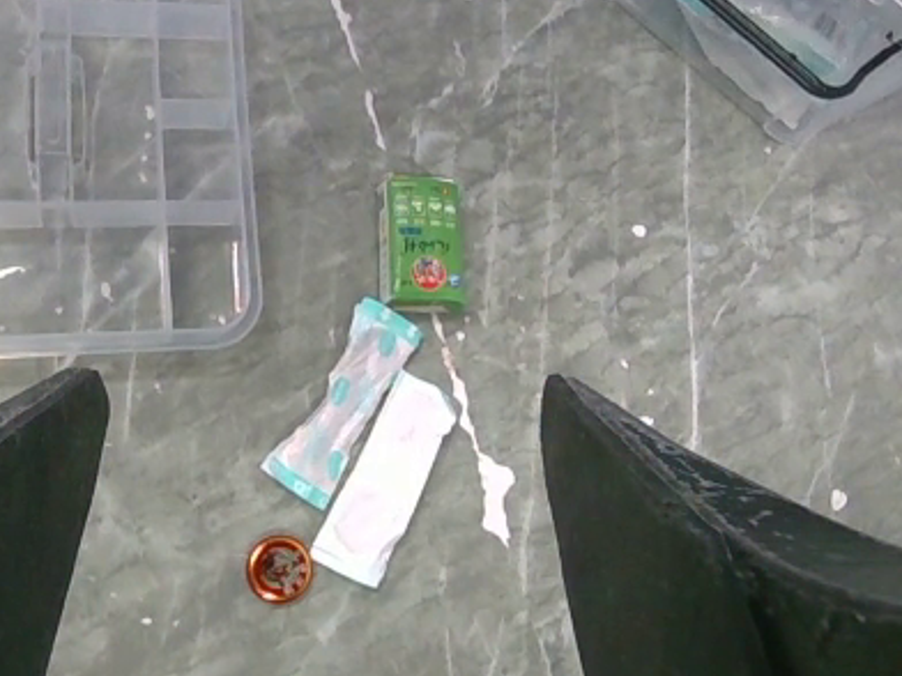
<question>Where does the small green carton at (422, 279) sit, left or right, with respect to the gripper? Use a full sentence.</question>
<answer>To bring the tool in line with the small green carton, nudge it right.</answer>
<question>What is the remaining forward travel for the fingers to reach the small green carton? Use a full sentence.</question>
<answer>The fingertips would draw even with the small green carton after a forward move of 167 millimeters.</answer>
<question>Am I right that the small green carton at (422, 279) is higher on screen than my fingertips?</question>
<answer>Yes.</answer>
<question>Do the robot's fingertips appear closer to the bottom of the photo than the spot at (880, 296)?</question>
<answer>Yes.</answer>
